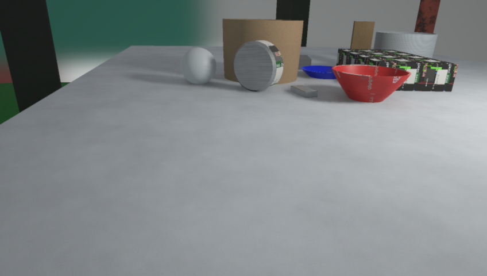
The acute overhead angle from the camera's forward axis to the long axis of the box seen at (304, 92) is 20°.
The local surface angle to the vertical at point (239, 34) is 1°.
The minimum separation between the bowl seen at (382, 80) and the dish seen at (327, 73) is 93 mm.
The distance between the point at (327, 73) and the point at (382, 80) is 209 mm.
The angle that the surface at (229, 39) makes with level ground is 88°.
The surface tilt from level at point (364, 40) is 90°.
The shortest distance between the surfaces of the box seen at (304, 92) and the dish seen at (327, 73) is 112 mm.
